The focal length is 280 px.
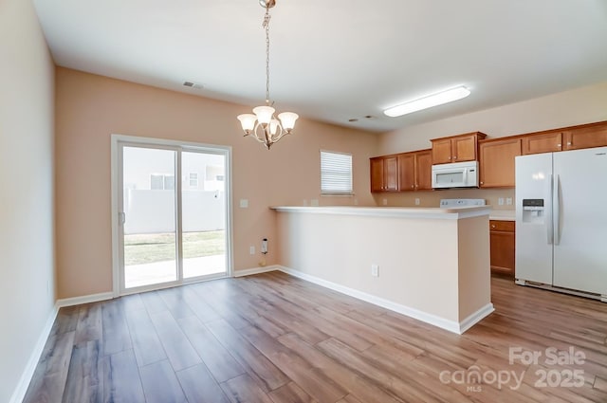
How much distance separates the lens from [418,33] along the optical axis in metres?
2.63

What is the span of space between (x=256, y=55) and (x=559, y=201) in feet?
13.3

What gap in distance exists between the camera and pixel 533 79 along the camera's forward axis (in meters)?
3.62

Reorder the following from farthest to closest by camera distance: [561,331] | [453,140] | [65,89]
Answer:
1. [453,140]
2. [65,89]
3. [561,331]

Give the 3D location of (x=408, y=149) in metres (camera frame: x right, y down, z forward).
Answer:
(2.30, -1.14, 6.15)

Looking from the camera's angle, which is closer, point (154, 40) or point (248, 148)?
point (154, 40)

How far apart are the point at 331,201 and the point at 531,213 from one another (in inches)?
128

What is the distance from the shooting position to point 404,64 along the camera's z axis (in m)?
3.22

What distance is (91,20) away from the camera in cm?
242

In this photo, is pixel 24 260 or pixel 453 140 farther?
pixel 453 140

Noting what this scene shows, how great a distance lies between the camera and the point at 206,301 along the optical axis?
3.39 meters

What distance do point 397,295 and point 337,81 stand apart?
273 centimetres

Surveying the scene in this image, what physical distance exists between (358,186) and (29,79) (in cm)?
542

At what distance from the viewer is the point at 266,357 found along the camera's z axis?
2.16 m

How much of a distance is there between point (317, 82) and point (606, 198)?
3.67 metres

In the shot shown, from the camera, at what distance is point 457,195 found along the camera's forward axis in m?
5.39

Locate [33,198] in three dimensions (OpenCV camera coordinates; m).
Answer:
(-2.21, -0.02, 2.30)

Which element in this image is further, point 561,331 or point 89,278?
point 89,278

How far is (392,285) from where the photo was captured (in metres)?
3.03

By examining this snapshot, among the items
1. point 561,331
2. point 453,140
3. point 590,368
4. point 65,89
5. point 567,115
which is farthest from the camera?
point 453,140

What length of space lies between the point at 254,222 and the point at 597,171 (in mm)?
4538

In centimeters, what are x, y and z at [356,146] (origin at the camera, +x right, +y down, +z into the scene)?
(119, -124, 633)

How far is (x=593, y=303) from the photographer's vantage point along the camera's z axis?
3.17 metres
